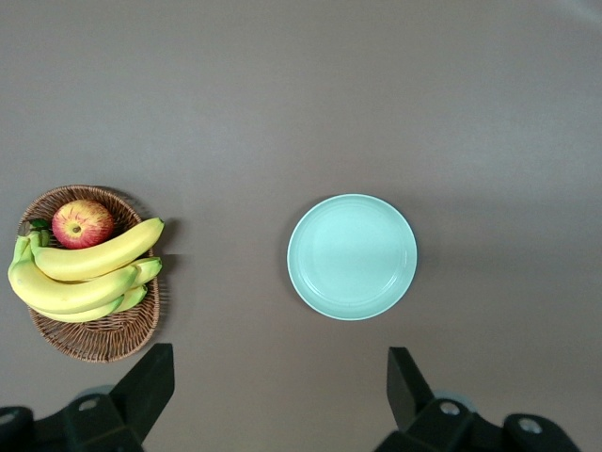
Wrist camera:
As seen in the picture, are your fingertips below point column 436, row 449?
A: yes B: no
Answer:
B: no
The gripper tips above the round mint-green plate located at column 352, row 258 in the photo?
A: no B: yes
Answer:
A: no
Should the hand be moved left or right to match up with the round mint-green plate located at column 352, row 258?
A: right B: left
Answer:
A: right
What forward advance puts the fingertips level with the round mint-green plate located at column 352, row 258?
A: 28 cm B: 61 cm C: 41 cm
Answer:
C: 41 cm
